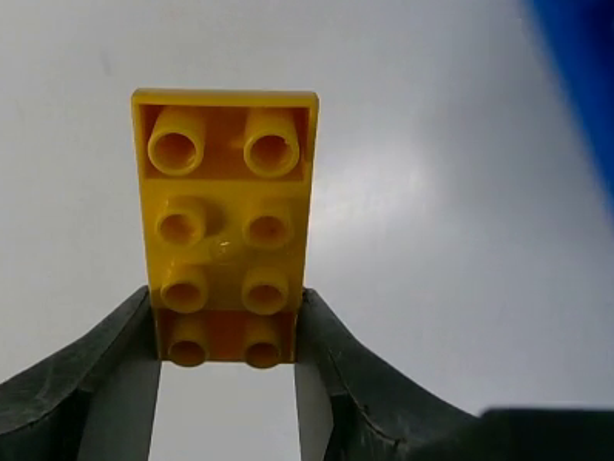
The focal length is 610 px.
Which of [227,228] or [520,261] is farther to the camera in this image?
[520,261]

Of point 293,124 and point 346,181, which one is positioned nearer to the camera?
point 293,124

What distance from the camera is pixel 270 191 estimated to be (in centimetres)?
11.2

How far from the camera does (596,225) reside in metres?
0.290

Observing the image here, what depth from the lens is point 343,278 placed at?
0.335m

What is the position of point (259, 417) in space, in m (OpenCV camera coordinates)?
(-0.029, 0.115, 0.373)

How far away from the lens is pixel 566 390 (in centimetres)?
31.2

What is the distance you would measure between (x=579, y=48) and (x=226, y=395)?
0.902 ft

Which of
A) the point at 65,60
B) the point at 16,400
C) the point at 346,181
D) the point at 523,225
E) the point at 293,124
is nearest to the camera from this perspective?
the point at 16,400

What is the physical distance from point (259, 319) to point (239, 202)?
0.029 meters

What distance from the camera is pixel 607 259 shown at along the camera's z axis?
0.292 m

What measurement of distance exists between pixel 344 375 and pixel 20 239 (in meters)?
0.374

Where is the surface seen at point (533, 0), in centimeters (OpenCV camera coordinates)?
(7.7, -7.9, 21.3)

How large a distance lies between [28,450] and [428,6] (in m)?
0.278

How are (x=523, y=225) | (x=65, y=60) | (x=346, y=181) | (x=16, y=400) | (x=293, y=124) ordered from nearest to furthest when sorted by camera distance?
1. (x=16, y=400)
2. (x=293, y=124)
3. (x=523, y=225)
4. (x=346, y=181)
5. (x=65, y=60)

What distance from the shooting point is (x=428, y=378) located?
33.3 cm

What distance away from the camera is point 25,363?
429mm

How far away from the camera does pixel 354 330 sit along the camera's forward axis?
0.340 m

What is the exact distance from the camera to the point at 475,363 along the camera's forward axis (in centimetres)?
32.3

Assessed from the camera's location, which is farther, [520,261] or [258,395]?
[258,395]

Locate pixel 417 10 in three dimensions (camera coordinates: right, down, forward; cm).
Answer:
(5.2, -10.5, 29.2)

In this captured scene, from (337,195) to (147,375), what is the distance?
21.5cm

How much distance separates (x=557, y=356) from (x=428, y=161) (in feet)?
0.379
